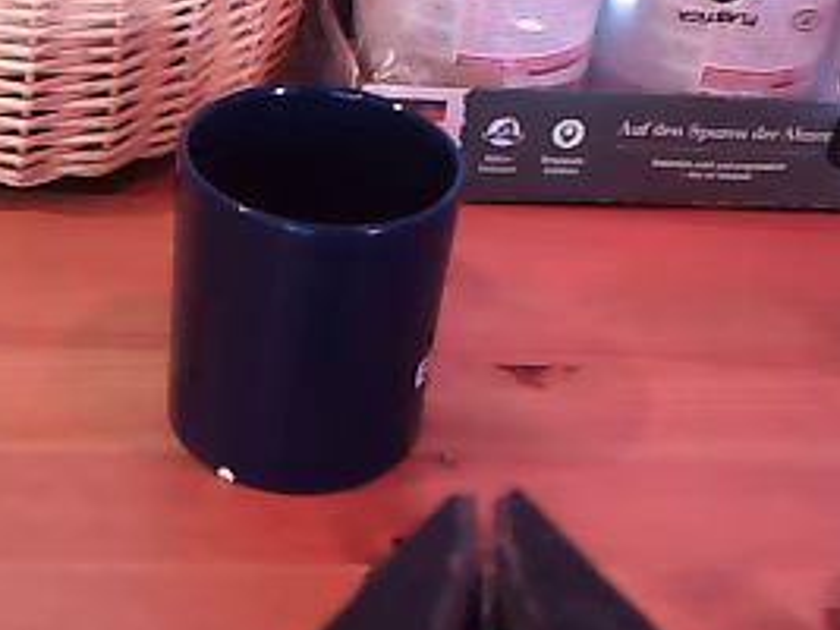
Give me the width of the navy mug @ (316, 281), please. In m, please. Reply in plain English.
It's about 0.076 m across.
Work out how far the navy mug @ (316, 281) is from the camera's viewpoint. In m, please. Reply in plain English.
Looks like 0.382 m.
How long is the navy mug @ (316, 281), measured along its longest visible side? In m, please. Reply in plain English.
About 0.123 m, I think.
